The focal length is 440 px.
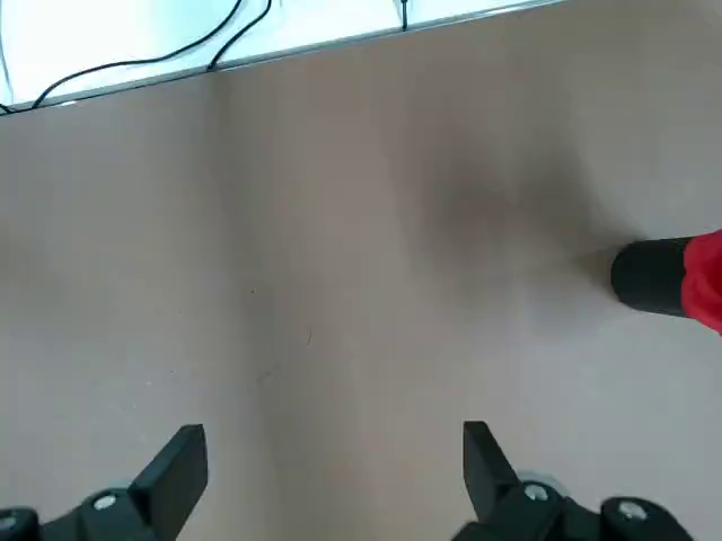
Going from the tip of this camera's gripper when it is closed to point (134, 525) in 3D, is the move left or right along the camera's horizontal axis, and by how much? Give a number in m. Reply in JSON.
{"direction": "left", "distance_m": 0.036}

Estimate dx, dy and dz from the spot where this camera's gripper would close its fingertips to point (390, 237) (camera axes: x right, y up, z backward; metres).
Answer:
(0.047, 0.102, -0.431)

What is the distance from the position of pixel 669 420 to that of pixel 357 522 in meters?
0.45

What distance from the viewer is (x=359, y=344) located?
58.7cm

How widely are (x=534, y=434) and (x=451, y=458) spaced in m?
0.12

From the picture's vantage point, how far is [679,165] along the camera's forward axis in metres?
0.58

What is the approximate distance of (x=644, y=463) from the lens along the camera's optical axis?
1.923 ft

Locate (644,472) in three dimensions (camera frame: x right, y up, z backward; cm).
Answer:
(38.2, -27.2, -58.6)

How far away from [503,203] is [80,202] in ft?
1.87

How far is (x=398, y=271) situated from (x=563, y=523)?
0.50 meters

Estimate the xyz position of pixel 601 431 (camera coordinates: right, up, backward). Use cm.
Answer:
(32.4, -21.5, -58.6)

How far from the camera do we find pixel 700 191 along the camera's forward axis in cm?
58.4

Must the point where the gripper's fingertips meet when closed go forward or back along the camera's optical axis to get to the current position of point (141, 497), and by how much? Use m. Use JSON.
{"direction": "back", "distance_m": 0.051}

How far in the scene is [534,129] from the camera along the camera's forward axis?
0.58 metres

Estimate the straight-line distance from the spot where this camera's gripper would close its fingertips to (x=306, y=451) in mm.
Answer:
476

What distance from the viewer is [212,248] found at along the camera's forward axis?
587mm

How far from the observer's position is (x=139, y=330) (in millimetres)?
588

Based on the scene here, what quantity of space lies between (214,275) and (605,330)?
0.53 metres

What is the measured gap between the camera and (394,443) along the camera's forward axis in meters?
0.59

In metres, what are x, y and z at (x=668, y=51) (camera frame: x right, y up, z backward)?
(0.411, 0.297, -0.582)

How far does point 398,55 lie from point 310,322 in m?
0.38

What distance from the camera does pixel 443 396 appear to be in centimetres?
58.7
